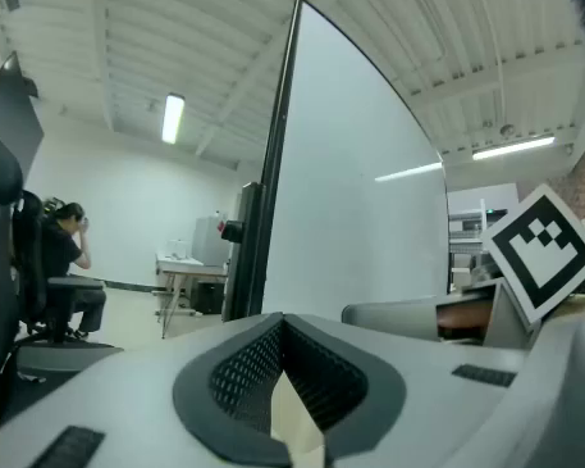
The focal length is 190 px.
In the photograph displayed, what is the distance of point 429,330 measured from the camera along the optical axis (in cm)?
10.5

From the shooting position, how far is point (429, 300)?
113 millimetres

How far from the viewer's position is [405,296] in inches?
19.45

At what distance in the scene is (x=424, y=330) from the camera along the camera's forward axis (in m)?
0.108
